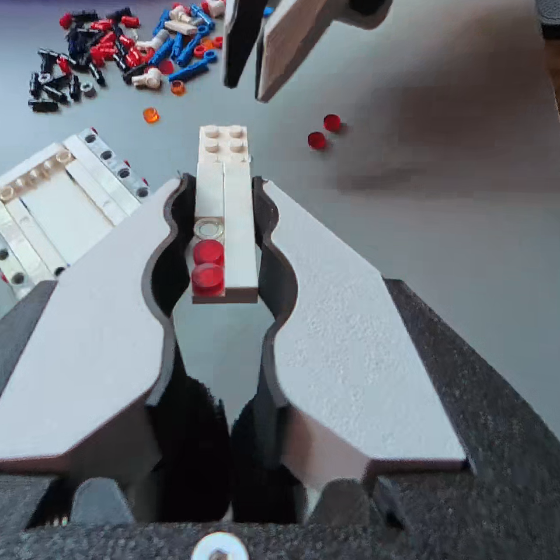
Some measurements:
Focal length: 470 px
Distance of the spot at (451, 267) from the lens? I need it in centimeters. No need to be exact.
Looks like 19 cm.
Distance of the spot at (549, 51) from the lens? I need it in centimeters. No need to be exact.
Looks like 75 cm.
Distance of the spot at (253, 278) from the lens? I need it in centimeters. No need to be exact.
Looks like 11 cm.
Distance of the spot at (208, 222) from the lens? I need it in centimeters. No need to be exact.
Looks like 12 cm.
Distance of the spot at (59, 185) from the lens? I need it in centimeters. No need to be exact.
Looks like 21 cm.
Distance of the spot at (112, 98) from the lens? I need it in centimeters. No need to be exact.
Looks like 24 cm.
